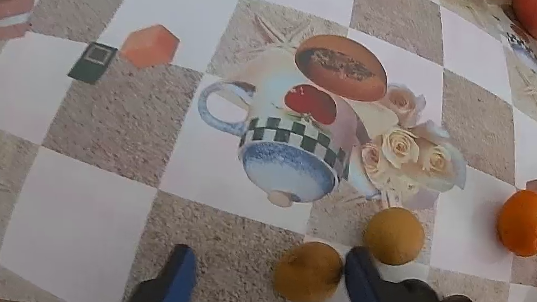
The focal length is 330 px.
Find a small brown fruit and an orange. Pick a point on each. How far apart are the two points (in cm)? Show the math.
Small brown fruit: pixel (307, 277), depth ~ 11.6 cm
Orange: pixel (523, 226), depth ~ 13.3 cm
Offset across the image ~ 12.1 cm
Depth offset = 13.3 - 11.6 = 1.7 cm
Distance = sqrt(offset across the image**2 + depth offset**2) = sqrt(12.1**2 + 1.7**2) = 12.2 cm
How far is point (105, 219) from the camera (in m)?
0.13
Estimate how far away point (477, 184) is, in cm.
16.2
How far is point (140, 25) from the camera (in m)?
0.16
